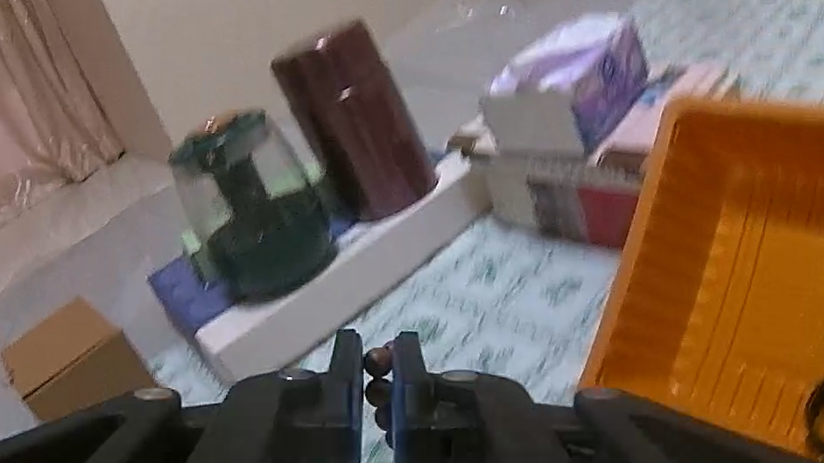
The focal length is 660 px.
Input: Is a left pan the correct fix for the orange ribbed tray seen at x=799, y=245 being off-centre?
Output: no
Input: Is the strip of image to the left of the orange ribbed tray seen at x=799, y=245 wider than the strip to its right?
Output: yes
